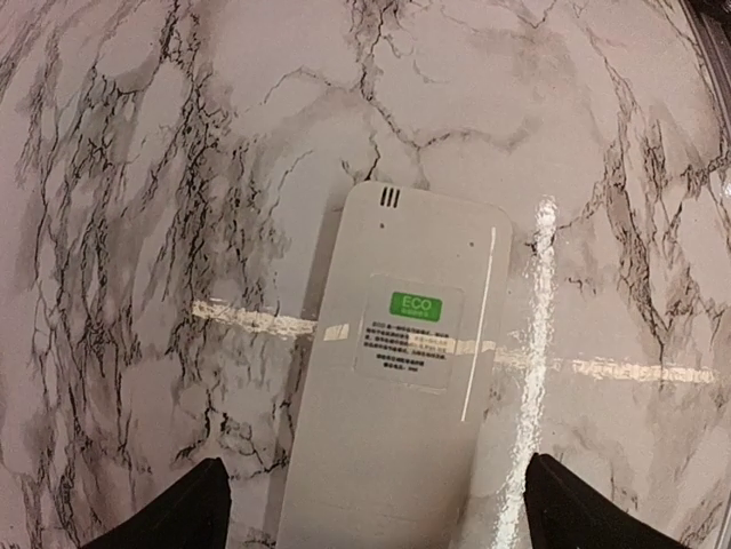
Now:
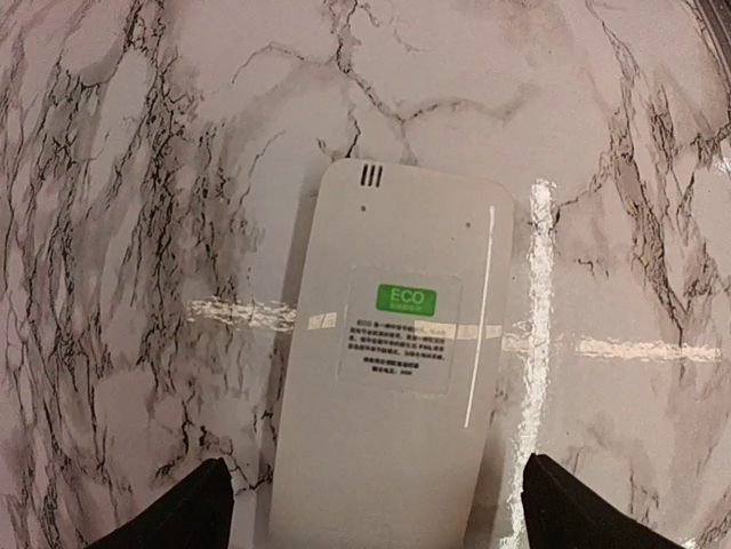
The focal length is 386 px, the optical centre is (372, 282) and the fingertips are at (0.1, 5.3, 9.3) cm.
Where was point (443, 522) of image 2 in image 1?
[439, 508]
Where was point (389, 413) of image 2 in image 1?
[396, 404]
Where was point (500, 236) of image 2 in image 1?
[499, 255]
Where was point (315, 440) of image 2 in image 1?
[330, 427]
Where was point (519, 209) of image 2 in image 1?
[517, 232]
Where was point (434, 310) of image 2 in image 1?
[439, 316]
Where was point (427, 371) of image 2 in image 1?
[431, 368]
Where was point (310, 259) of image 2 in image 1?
[333, 267]
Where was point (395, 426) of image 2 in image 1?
[401, 416]
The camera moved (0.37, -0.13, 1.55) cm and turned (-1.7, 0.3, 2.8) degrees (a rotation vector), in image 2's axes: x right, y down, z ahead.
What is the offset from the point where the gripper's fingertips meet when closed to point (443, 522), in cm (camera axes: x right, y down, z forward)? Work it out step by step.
In image 1: (439, 508)
Lens distortion: too large to triangulate
Estimated depth ≈ 9.1 cm
Right of the camera ≈ 1.9 cm
Down from the camera ≈ 6.5 cm
Offset = (right, down, depth) - fingertips = (1.9, 6.5, 9.1) - (0.1, 5.3, 9.3) = (1.8, 1.2, -0.2) cm
Between the fingers? maybe
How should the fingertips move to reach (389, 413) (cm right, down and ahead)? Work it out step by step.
In image 1: (396, 404)
Lens distortion: small
Without the rotation = (396, 404) rotated by (1.7, -0.3, -2.8) degrees = (399, 390)
Disparity in y = 390 - 413 = -23 px
Pixels from centre = 390 - 282 = 108 px
Depth = (focal length × move down - pixels from centre × move ahead) / disparity = (386 × (-0.13) - 108 × 1.55) / (-23) = (-50.18 - 167.4) / (-23) = -217.58 / (-23) = 9.5 cm
Right of the camera = (x - centre x) × depth / focal length = (389 - 372) × 9.5 / 386 = 0.4 cm
Down from the camera = (y - centre y) × depth / focal length = (413 - 282) × 9.5 / 386 = 3.2 cm
Offset = (right, down, depth) - fingertips = (0.4, 3.2, 9.5) - (0.1, 5.3, 9.3) = (0.3, -2.1, 0.2) cm
Between the fingers? maybe
